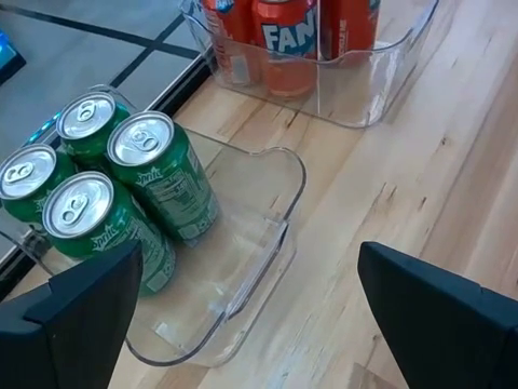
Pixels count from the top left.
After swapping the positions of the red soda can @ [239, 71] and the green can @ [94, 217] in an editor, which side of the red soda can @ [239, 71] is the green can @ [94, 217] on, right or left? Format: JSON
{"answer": "right"}

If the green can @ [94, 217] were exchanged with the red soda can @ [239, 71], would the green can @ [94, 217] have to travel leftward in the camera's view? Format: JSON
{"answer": "no"}

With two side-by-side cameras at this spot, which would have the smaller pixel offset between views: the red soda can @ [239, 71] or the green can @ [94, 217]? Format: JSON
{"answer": "the red soda can"}

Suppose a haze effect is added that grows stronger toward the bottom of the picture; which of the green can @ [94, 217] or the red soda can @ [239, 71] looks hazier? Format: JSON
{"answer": "the green can"}

